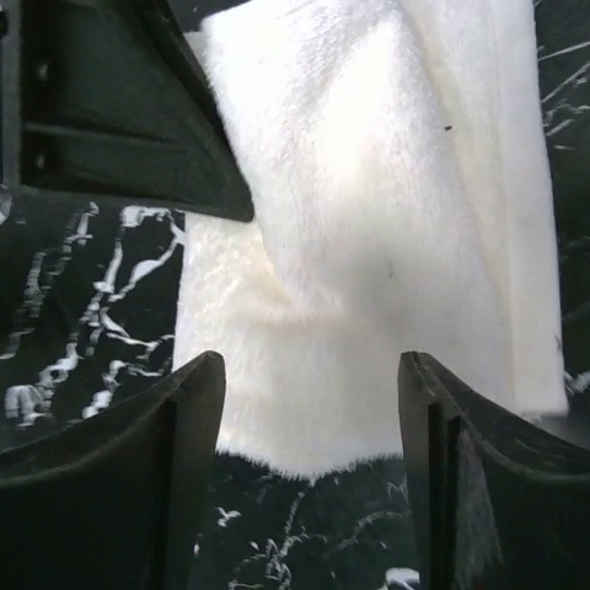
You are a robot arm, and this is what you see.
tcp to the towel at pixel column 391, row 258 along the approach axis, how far 4.5 cm along the approach axis.
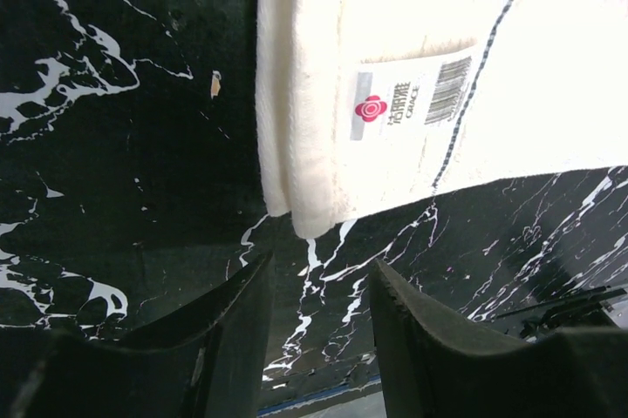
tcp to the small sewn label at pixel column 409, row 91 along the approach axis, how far 2.9 cm along the approach axis.
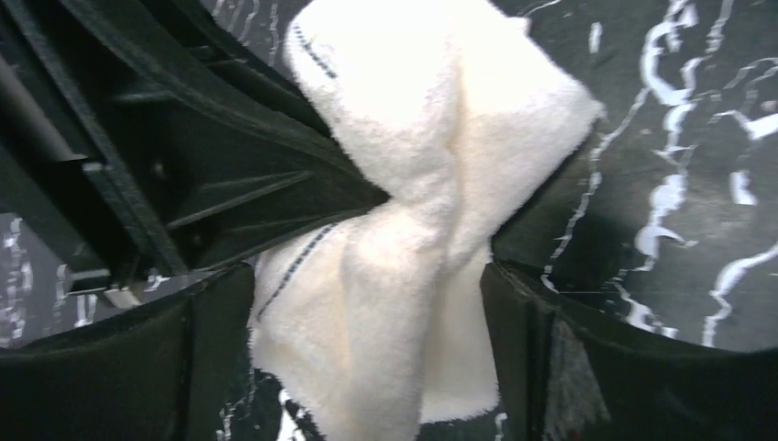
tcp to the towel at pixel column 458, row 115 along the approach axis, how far 1.8 cm along the approach axis.
